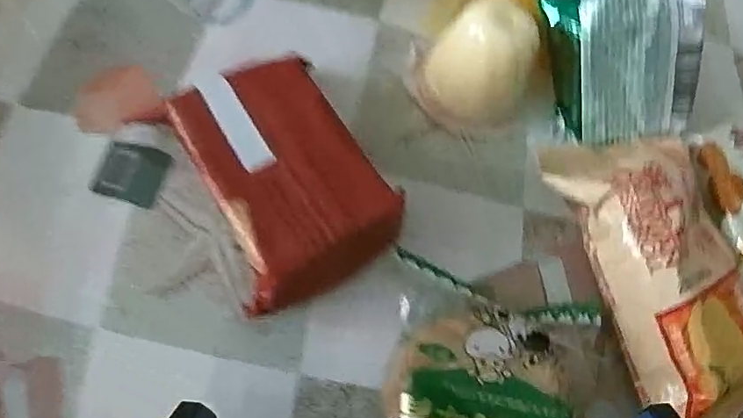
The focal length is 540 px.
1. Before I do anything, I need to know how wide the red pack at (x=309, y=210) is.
4.0 cm
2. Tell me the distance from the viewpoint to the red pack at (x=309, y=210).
13.4 cm
